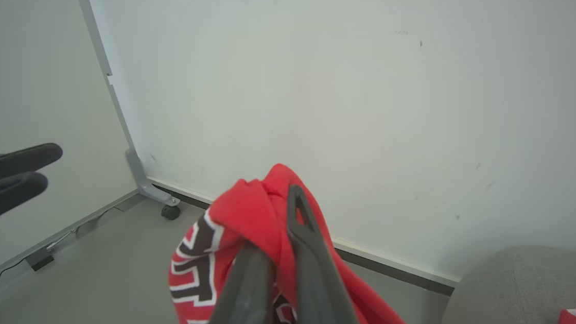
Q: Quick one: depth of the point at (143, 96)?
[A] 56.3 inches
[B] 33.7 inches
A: B
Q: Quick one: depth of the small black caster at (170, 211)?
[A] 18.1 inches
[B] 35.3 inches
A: B
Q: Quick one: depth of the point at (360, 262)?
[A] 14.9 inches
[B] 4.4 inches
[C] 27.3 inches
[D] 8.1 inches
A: C
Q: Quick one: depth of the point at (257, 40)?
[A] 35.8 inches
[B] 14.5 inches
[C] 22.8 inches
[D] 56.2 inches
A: C
